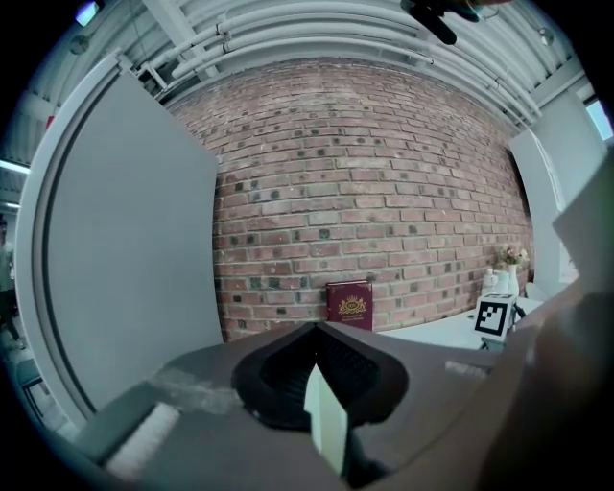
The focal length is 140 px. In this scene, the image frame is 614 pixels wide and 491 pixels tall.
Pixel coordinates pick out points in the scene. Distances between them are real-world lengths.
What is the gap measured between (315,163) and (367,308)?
1.945 ft

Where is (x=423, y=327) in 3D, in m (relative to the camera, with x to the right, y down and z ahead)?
(0.477, 0.337, 0.470)

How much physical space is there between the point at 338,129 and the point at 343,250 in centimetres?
54.8

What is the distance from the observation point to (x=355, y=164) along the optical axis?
1.750 ft

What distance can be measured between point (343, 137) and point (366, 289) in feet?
2.090

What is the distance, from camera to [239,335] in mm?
532

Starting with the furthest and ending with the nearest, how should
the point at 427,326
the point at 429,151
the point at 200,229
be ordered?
the point at 429,151
the point at 427,326
the point at 200,229

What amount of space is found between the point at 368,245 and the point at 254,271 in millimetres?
450

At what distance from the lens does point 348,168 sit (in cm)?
53.6

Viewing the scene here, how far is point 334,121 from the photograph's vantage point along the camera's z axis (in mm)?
547

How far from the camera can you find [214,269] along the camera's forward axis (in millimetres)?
554

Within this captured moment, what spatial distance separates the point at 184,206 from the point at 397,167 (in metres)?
0.808

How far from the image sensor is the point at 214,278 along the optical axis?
0.552 metres

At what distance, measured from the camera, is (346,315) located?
463 mm

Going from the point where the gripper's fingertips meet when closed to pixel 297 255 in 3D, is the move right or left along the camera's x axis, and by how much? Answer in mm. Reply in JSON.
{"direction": "left", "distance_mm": 53}

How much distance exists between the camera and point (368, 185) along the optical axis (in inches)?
20.76

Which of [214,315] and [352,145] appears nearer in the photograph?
[214,315]

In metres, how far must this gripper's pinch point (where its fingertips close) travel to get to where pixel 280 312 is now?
0.479

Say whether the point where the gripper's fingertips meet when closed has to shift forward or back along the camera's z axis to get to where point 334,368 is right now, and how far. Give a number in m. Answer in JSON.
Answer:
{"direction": "back", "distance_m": 0.031}

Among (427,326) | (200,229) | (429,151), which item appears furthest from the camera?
(429,151)

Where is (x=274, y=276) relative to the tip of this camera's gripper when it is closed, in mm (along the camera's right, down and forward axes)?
(-142, 58, 428)

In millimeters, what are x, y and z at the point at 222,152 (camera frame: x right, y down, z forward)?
(-439, -474, 581)

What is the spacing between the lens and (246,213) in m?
0.556

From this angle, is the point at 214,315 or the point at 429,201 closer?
the point at 214,315

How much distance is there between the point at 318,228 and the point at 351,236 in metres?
0.125

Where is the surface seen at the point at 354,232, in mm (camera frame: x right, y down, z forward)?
(166, -56, 525)

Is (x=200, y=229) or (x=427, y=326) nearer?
(x=200, y=229)
